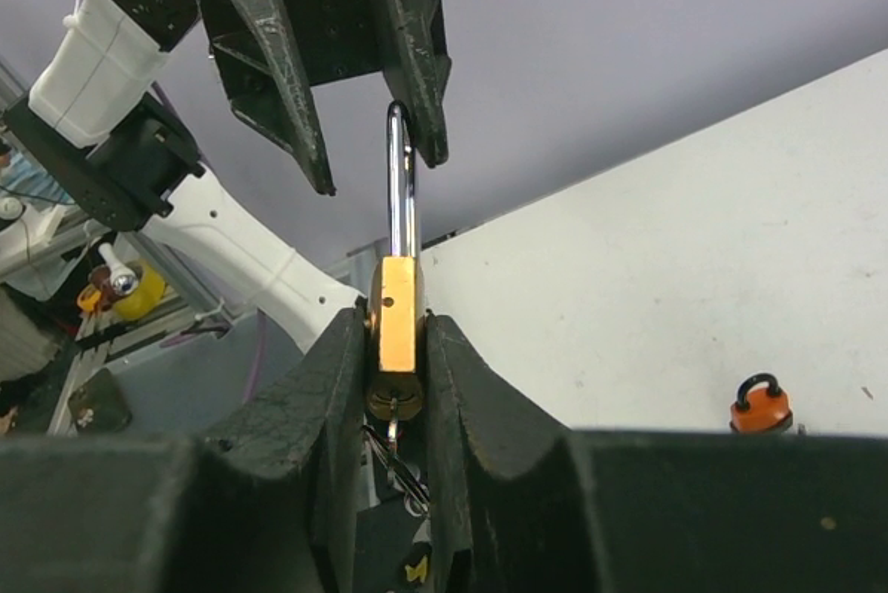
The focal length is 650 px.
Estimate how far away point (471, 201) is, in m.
0.891
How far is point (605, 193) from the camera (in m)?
0.800
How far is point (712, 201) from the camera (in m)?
0.717
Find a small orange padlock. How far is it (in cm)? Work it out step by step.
Position in the image: (761, 409)
Edges: (732, 403), (789, 403)
Apparent size = 789 − 732 = 57 px
True size ≈ 4.6 cm
Depth = focal length × true size ÷ apparent size = 650 × 4.6 ÷ 57 = 52.5 cm
